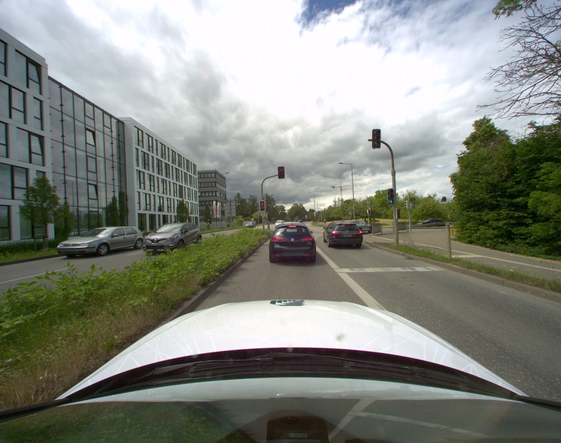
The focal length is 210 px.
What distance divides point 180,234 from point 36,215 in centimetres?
1464

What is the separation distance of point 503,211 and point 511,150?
3.12 m

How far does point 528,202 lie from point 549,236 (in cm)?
176

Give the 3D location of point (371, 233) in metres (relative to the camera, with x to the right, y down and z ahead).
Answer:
(9.26, 1.35, 22.42)

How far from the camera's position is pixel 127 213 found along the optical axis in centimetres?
3304

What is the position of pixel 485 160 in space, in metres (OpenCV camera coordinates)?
(11.37, -3.35, 11.86)

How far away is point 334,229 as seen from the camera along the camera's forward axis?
11397mm

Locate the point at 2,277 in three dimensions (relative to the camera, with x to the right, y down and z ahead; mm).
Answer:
(-8701, 1739, 6486)

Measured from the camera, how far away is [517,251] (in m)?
9.39

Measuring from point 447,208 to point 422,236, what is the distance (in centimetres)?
337

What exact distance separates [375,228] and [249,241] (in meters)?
13.4

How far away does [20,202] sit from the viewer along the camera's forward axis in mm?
18705

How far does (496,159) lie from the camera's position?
34.4 ft

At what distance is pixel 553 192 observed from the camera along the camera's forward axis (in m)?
8.05

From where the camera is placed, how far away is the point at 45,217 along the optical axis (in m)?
16.5

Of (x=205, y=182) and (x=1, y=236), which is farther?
(x=205, y=182)

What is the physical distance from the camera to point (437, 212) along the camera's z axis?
4267cm

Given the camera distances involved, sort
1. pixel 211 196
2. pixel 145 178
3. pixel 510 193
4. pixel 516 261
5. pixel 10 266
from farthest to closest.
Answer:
pixel 211 196
pixel 145 178
pixel 510 193
pixel 10 266
pixel 516 261

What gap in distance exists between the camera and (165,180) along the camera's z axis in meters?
42.6

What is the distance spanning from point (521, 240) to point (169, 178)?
164 feet

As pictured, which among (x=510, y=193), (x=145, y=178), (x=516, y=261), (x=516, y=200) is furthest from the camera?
(x=145, y=178)

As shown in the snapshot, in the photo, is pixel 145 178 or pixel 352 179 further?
pixel 145 178

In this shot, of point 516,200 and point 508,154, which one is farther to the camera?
point 508,154
